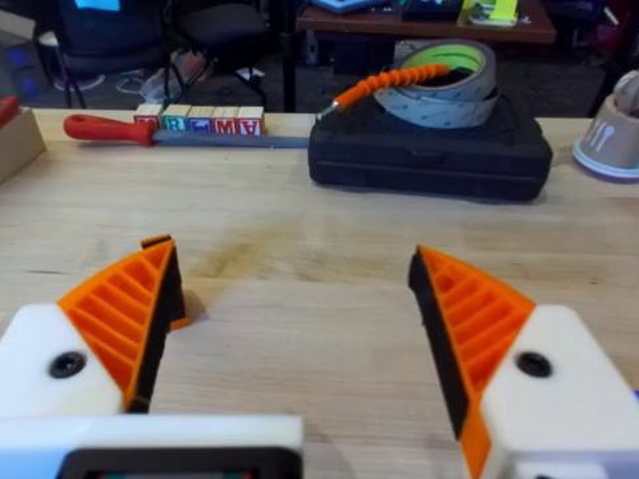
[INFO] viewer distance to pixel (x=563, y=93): 2664 mm
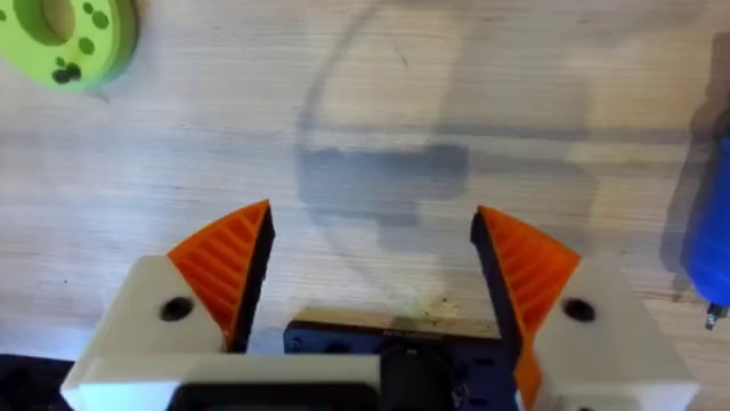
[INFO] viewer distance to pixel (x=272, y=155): 282 mm
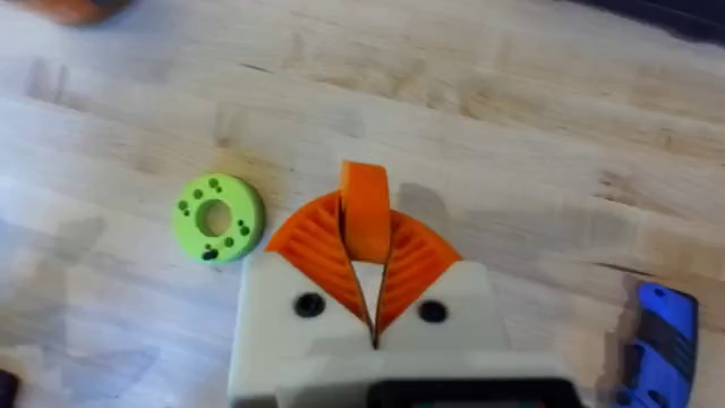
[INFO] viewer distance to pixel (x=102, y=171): 444 mm
